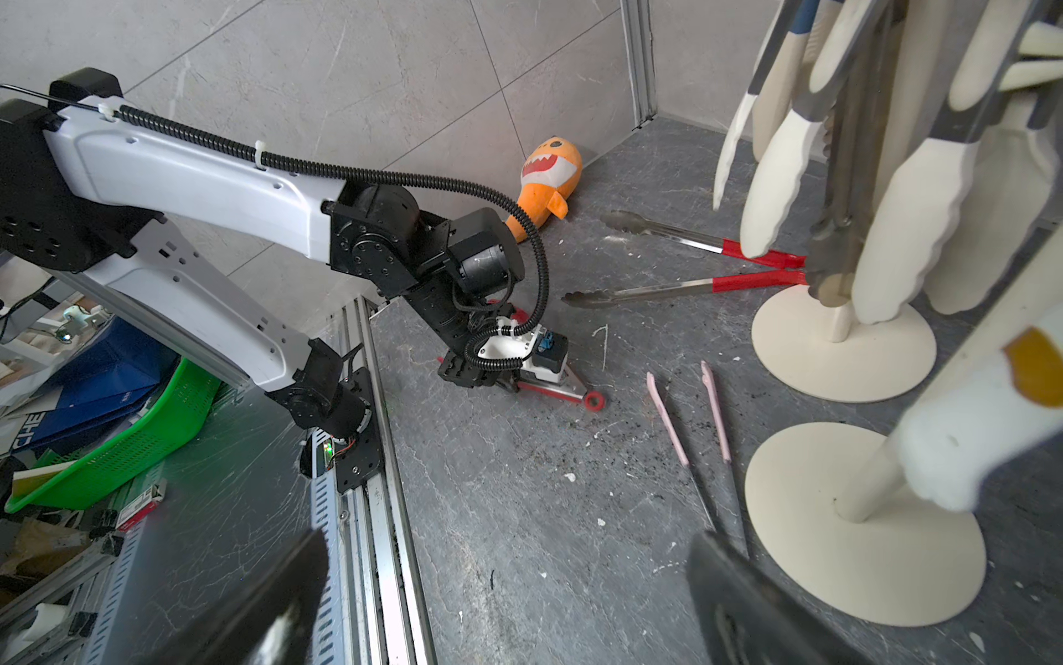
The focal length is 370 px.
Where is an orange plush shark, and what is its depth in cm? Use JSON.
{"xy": [551, 172], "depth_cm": 63.8}
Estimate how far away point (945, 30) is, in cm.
17.1
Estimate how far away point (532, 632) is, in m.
0.333
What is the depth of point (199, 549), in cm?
55.0
